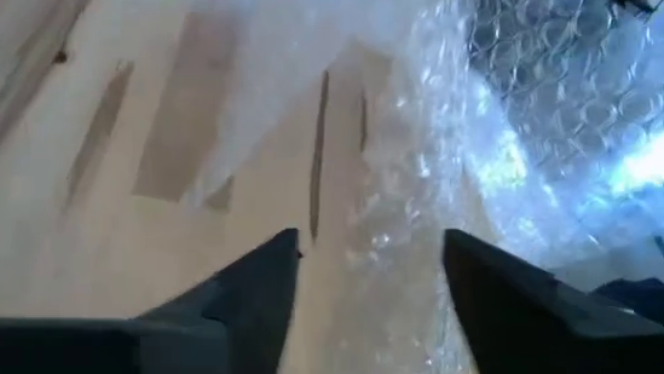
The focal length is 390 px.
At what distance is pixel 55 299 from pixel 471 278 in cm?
14.8

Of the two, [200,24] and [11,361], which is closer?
[11,361]

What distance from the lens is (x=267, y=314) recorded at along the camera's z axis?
69 mm

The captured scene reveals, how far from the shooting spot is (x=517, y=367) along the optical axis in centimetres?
6.8

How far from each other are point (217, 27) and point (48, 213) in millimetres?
163

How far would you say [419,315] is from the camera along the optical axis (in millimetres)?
207

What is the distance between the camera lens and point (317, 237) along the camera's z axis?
207 mm

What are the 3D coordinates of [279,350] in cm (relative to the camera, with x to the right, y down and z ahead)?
(-1.0, 3.0, 7.2)

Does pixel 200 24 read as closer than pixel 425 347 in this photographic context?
No

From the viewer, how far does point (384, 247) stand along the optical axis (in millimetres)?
221

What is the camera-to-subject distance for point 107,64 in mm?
211

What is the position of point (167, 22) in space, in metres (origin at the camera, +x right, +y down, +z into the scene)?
(-0.105, -0.105, 0.248)

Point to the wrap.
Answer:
(413, 141)

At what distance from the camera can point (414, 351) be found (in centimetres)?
19.4

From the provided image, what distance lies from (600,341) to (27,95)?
0.23 meters

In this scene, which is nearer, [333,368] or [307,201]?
[333,368]

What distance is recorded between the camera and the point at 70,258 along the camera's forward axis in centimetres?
15.6

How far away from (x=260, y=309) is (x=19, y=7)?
0.786 feet
